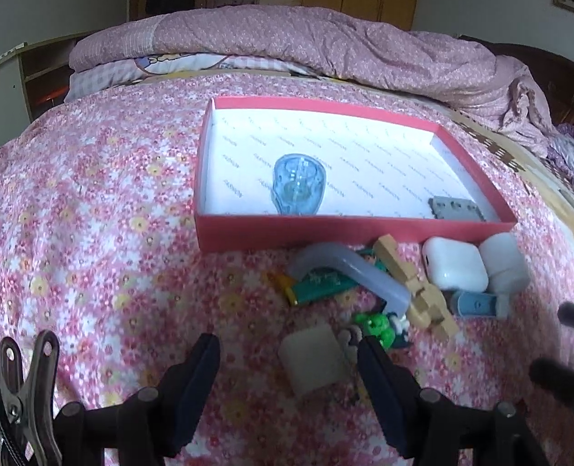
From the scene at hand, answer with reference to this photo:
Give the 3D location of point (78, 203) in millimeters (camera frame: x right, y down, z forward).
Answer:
(-166, -30, 178)

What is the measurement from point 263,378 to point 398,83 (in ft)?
2.62

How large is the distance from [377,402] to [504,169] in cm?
47.1

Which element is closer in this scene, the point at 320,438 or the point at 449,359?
the point at 320,438

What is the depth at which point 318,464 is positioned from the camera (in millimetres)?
100

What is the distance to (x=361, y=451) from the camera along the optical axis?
0.345 feet

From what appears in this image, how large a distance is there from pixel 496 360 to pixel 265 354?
17.0 centimetres

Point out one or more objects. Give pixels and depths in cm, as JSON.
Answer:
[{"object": "grey plate", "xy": [458, 210], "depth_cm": 23.5}, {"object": "red box", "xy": [344, 230], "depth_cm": 17.2}, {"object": "white case", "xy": [456, 264], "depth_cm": 17.3}, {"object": "bed", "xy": [116, 230], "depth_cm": 17.5}, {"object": "beige block", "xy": [310, 357], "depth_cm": 11.7}]

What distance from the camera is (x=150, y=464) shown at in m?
0.04

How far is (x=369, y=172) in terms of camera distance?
0.25m

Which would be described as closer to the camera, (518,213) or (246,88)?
(518,213)

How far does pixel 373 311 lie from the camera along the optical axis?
0.533 ft

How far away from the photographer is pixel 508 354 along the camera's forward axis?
0.15 metres

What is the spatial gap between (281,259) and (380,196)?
112 mm

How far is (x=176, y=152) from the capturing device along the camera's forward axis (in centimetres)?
23.9

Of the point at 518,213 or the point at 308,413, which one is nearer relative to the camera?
the point at 308,413

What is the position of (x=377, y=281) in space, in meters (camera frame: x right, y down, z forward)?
(0.050, 0.026, 0.148)

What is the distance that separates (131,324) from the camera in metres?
0.13
